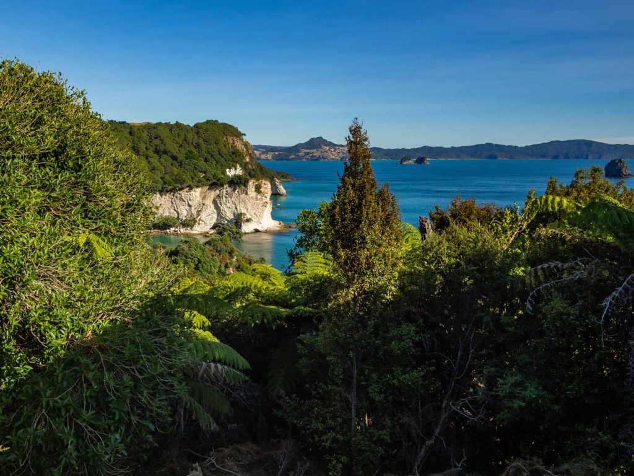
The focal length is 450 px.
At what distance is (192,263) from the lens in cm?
3641

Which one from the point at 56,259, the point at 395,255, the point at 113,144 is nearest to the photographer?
the point at 56,259

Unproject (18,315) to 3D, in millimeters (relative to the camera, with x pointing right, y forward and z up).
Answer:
(-3066, 4613, -791)

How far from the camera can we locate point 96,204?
687 cm

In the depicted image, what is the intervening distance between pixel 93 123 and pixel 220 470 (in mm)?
5987

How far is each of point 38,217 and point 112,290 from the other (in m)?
1.23

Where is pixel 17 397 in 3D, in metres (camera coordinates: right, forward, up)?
(-2.99, 4.49, -1.59)

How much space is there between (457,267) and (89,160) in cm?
555

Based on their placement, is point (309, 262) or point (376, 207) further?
point (309, 262)

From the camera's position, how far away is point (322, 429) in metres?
5.72

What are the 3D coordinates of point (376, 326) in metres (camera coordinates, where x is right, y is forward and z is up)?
(0.77, 5.80, -1.15)

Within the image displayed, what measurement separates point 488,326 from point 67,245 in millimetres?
5189

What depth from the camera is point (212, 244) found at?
5672 cm

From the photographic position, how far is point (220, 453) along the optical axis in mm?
5543

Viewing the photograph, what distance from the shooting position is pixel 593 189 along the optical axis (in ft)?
50.8

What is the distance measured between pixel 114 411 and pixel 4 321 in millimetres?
1550

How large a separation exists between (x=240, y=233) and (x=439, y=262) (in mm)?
72942

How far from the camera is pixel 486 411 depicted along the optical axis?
17.6ft

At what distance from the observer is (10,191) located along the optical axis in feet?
16.0

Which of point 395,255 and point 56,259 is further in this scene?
point 395,255

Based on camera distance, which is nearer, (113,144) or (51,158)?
(51,158)

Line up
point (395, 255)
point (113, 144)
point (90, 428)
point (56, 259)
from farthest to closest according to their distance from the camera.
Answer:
point (113, 144) > point (395, 255) > point (56, 259) > point (90, 428)

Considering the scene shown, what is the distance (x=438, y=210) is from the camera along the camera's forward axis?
17703mm
